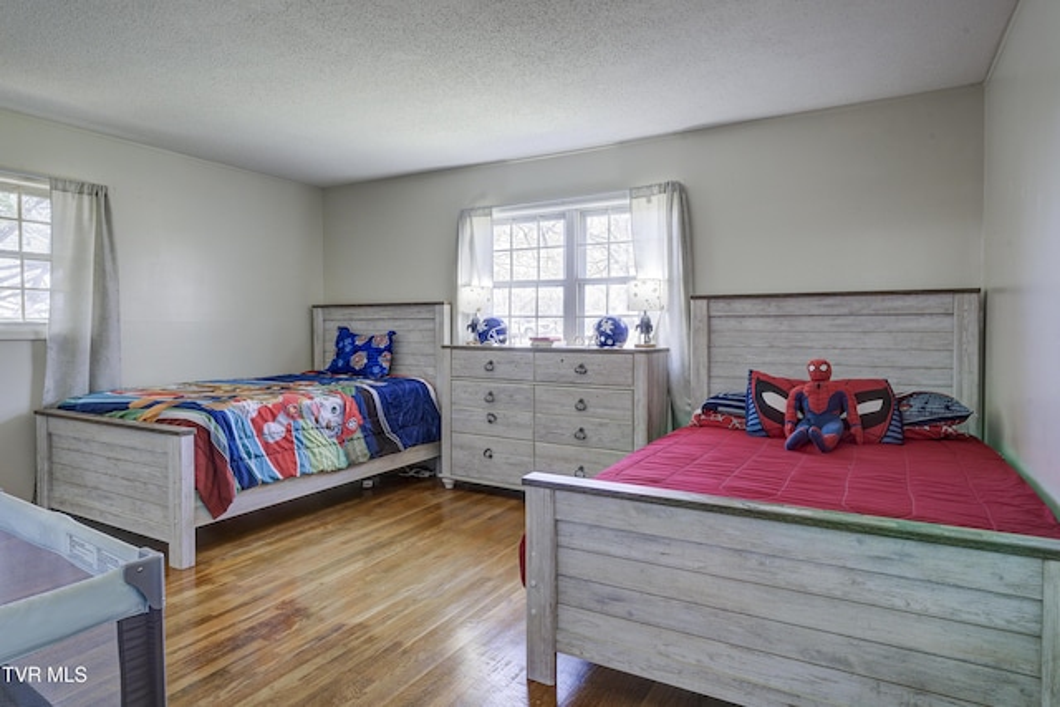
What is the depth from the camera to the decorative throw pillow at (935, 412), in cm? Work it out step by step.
Edges: (900, 412), (973, 412)
Actual span parallel to the image plane ≈ 32.5 cm
Span in the image = 973 − 900 = 73 px
Focal length ≈ 610 px
Distance from the camera = focal length × actual span / span in the image = 610 × 32.5 / 73 = 271.6 cm
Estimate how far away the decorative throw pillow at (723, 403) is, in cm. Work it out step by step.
Edges: (701, 406), (745, 412)
Actual span parallel to the image plane ≈ 22.8 cm
Span in the image = √((745 − 701)² + (412 − 406)²) = 44 px
Distance from the camera = focal length × actual span / span in the image = 610 × 22.8 / 44 = 316.1 cm
